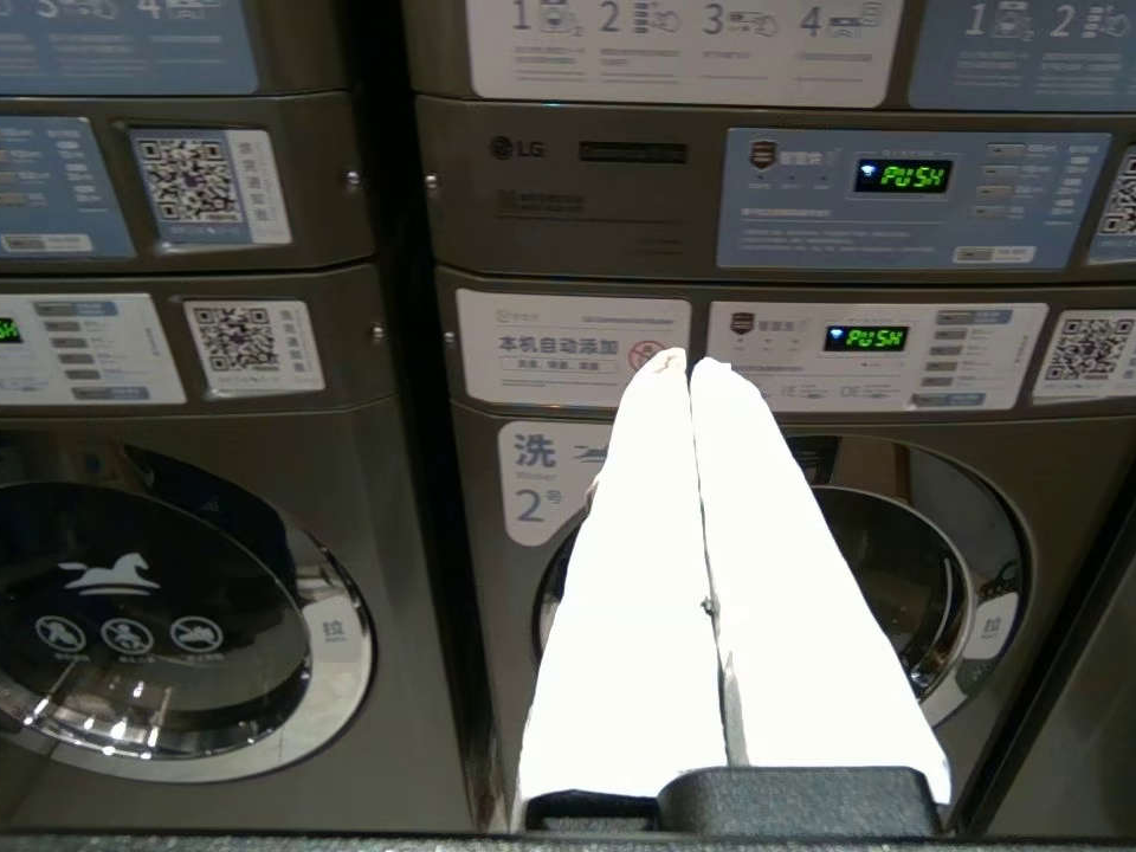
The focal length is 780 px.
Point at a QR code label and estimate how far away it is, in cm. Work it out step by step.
Pixel: (256, 341)
Opposite edges: (198, 350), (315, 341)
Apparent size = sqrt((315 - 198)^2 + (350 - 341)^2) = 117 px
Physical size: about 9.9 cm
Depth = focal length * physical size / apparent size = 780 * 9.9 / 117 = 66.0 cm
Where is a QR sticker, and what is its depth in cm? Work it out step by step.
Pixel: (187, 167)
Opposite edges: (147, 181), (234, 181)
Apparent size = 234 - 147 = 87 px
Physical size: about 6.4 cm
Depth = focal length * physical size / apparent size = 780 * 6.4 / 87 = 57.4 cm
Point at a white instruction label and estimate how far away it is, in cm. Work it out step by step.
Pixel: (630, 51)
Opposite edges: (471, 54), (894, 54)
Apparent size = 894 - 471 = 423 px
Physical size: about 28.4 cm
Depth = focal length * physical size / apparent size = 780 * 28.4 / 423 = 52.4 cm
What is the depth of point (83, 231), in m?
0.587
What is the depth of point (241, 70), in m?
0.535
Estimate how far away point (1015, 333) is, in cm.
65.3
